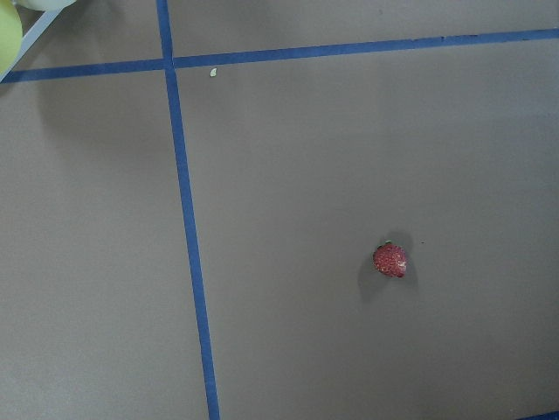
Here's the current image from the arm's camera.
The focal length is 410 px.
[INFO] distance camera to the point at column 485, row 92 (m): 0.406
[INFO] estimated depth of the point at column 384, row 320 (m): 0.402
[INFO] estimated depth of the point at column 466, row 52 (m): 0.402
